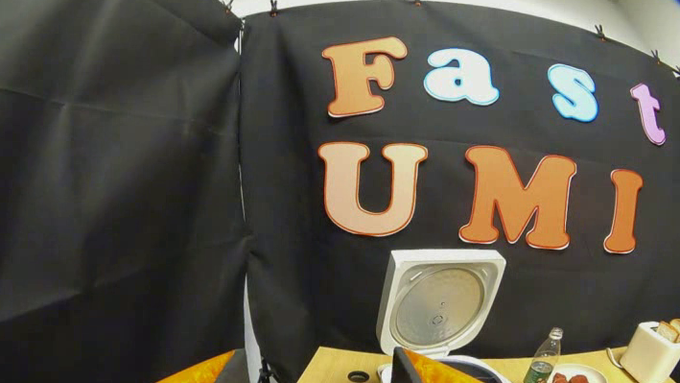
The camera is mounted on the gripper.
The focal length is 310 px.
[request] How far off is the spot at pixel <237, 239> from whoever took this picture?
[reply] 102.1 cm
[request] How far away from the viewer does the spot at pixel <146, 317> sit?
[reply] 56.9 cm
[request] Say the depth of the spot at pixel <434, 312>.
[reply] 53.6 cm
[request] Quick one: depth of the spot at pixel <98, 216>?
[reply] 48.2 cm
